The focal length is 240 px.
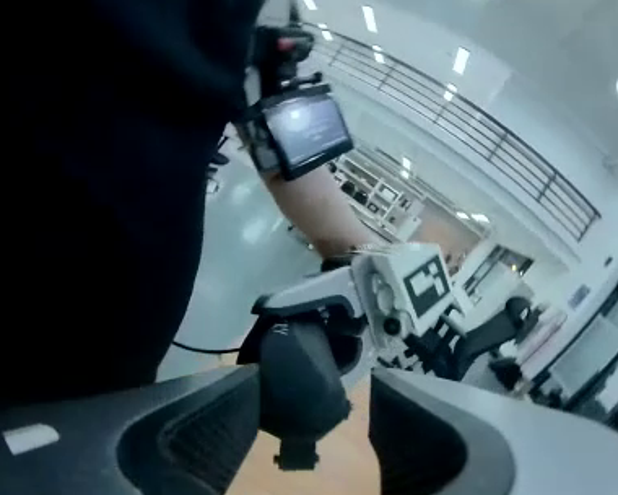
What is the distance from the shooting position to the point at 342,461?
38.7cm

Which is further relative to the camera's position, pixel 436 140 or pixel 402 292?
pixel 436 140

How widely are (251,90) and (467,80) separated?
5.009 m

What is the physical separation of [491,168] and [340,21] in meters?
3.992

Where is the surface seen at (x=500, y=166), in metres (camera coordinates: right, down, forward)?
(3.178, -1.358, 3.376)

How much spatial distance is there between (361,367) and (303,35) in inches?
13.31

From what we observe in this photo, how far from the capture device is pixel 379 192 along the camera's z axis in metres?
4.543

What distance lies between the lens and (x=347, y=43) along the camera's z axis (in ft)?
13.269

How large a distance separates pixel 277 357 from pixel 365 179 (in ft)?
15.695

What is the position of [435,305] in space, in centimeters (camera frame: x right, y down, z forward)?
(12.0, 5.5, 21.6)

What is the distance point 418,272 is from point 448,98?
15.898 ft

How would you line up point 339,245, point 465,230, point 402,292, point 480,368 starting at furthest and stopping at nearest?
point 465,230, point 480,368, point 339,245, point 402,292

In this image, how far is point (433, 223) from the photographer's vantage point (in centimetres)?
468.9

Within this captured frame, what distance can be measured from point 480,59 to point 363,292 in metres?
4.872

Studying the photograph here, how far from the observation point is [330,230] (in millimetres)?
324

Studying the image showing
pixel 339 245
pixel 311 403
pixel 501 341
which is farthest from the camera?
pixel 501 341

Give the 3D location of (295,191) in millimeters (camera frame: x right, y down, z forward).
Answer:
(-18, -71, 308)

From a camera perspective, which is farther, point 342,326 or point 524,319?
point 524,319

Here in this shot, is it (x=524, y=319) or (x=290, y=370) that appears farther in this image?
(x=524, y=319)

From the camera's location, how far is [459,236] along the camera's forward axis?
14.917 ft

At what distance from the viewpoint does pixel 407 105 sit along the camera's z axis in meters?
3.824

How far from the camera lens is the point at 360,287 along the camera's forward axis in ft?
0.701

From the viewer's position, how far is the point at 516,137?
312.3cm
